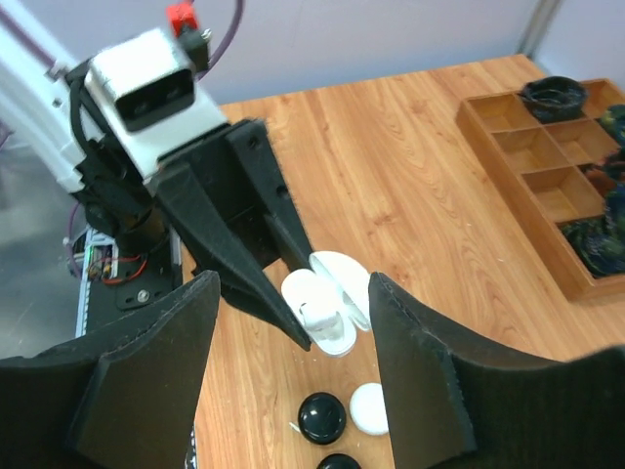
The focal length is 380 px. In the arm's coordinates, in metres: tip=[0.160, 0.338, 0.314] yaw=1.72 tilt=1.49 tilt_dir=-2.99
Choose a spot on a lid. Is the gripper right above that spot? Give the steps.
Lid: pixel (333, 266)
Going straight down, the gripper lands at: (297, 333)
Offset right in the image ≈ 0.018 m
Offset up in the image ≈ 0.025 m
Image right, in the arm's axes = (cos(yaw), sin(yaw)) = (cos(1.72), sin(1.72)) = (-0.149, 0.989)
Image up, in the arm's axes = (-sin(yaw), cos(yaw)) = (-0.989, -0.149)
Move = offset right × image right + offset up × image up = 0.018 × (-0.149, 0.989) + 0.025 × (-0.989, -0.149) = (-0.027, 0.014) m
Goal = tip + move = (0.160, 0.338) + (-0.027, 0.014) = (0.133, 0.352) m
Length of the move = √((-0.027)² + 0.014²) = 0.030 m
Lined up (within 0.02 m)? 0.030 ≥ 0.02, so no
